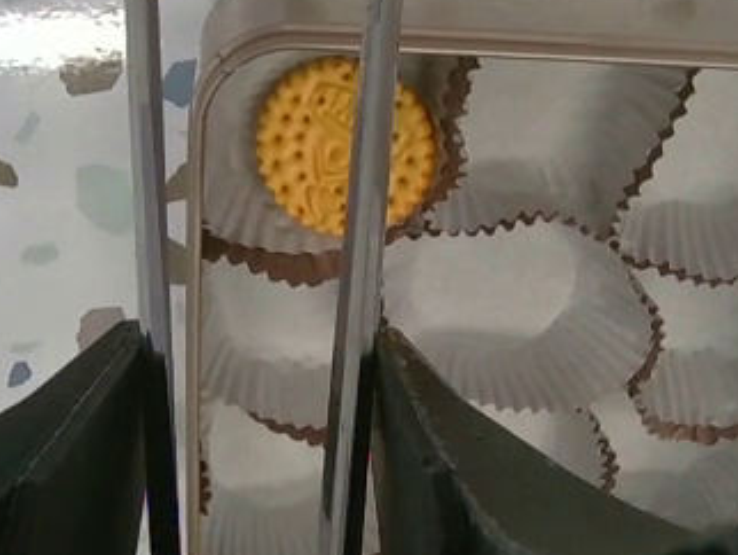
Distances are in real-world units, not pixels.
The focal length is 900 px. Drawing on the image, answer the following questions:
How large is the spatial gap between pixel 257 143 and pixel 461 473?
6.37 inches

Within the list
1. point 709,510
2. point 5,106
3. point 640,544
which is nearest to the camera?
point 640,544

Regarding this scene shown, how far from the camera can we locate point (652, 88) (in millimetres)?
237

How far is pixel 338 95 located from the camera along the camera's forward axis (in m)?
0.230

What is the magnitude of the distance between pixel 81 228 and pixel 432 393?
0.581ft

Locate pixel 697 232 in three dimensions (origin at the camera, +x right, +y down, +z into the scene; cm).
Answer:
(9.6, -1.4, 26.7)

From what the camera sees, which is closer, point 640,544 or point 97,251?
point 640,544

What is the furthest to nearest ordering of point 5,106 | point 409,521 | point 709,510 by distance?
point 709,510, point 5,106, point 409,521

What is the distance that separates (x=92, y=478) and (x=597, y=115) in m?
0.195

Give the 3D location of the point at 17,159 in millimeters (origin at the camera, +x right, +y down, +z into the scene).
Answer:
(-100, -33, 246)

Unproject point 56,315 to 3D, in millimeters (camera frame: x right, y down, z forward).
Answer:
(-97, 12, 274)

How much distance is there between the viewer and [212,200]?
242 mm

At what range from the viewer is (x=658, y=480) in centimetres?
31.5

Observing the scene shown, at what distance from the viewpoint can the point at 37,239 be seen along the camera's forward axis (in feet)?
0.852

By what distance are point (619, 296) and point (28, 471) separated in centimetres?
21.2

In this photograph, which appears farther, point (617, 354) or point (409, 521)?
point (617, 354)

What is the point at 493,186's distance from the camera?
25.4cm

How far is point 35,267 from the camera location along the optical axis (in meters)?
0.264

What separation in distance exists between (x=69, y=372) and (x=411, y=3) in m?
0.133

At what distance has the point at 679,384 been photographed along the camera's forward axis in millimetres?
288

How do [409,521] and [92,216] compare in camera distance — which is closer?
[409,521]

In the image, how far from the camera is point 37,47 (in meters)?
0.230

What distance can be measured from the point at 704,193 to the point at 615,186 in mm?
43
